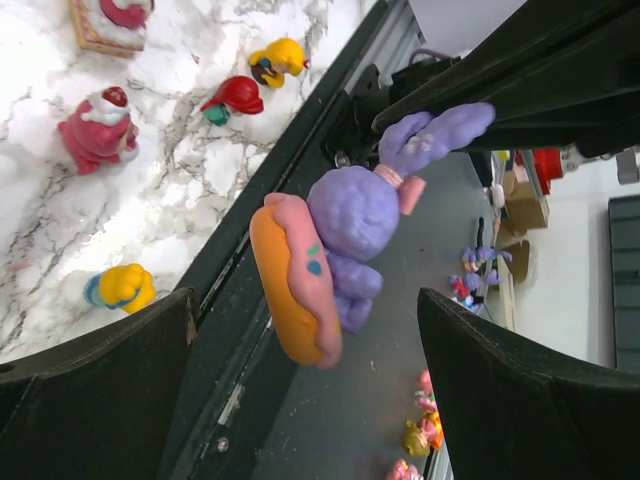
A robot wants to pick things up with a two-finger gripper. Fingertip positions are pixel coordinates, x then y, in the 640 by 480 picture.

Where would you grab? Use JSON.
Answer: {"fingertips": [[210, 72], [244, 133]]}

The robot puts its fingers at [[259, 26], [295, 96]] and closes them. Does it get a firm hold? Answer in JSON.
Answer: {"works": true}

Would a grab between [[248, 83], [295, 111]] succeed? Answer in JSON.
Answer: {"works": false, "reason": "misses"}

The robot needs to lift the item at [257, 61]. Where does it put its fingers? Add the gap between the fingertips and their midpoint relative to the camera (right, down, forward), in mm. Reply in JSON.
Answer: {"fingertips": [[251, 48], [297, 79]], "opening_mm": 62, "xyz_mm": [-47, -179, 386]}

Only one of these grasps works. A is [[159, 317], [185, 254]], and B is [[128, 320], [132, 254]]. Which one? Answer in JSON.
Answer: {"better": "B", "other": "misses"}

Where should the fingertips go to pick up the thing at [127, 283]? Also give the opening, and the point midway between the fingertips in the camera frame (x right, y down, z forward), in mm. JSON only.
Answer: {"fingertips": [[95, 252], [134, 312]], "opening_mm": 47, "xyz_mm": [-137, 26, 257]}

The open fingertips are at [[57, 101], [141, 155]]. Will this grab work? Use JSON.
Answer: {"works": true}

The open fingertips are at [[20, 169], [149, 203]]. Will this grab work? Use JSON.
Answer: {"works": false, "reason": "misses"}

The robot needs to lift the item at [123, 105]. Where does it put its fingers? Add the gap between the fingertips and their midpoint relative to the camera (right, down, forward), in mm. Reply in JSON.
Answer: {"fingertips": [[36, 104], [160, 151]], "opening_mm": 74, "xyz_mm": [-138, -72, 246]}

